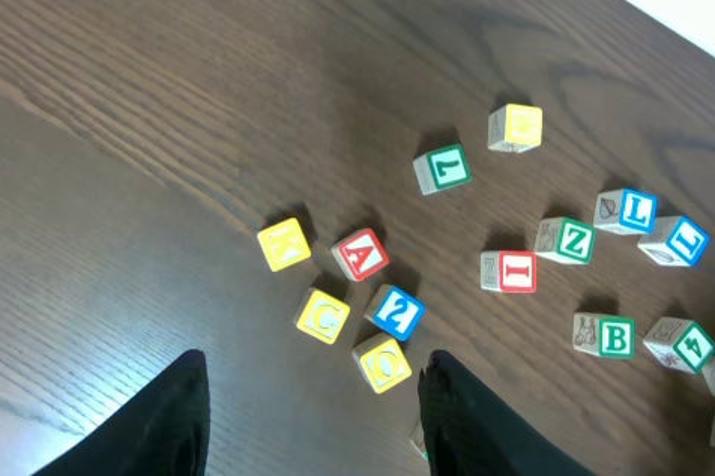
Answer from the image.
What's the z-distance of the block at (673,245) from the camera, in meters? Roughly 0.386 m
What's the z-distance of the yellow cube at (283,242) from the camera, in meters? Roughly 0.348 m
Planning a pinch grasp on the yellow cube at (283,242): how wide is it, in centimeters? Roughly 3.0 cm
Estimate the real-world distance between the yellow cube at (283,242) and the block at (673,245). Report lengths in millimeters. Roughly 312 mm
